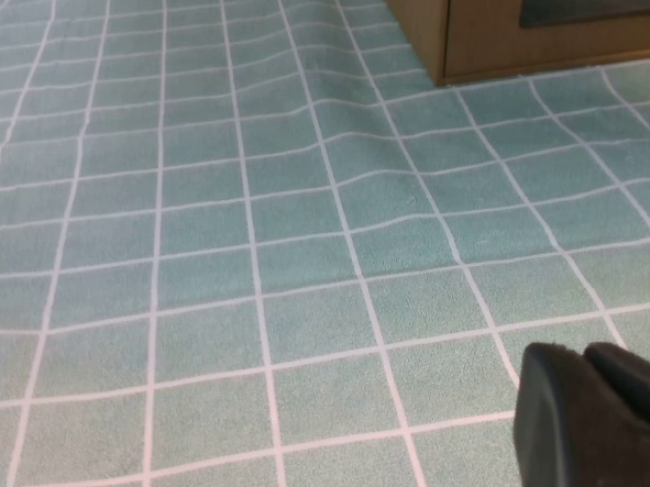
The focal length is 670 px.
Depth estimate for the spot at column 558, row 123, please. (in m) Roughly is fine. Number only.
0.39

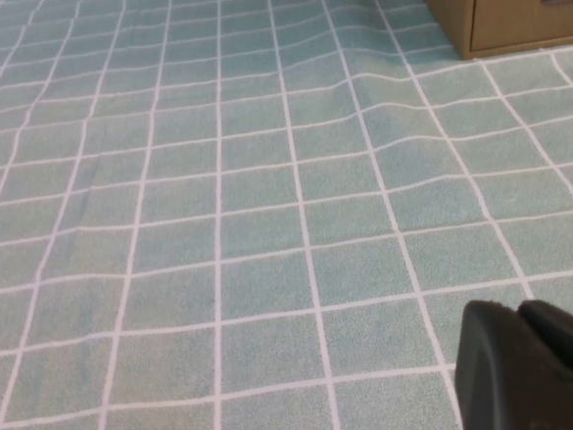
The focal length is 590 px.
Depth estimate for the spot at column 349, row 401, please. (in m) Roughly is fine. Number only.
0.24

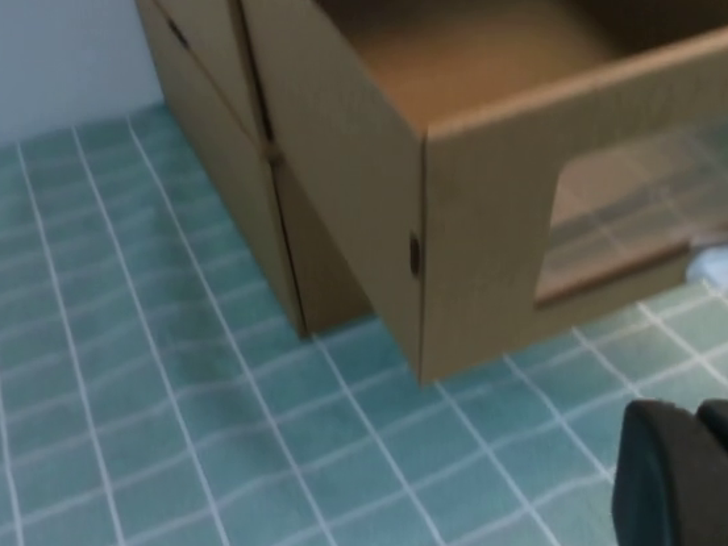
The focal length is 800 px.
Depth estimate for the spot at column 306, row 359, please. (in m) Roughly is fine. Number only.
0.49

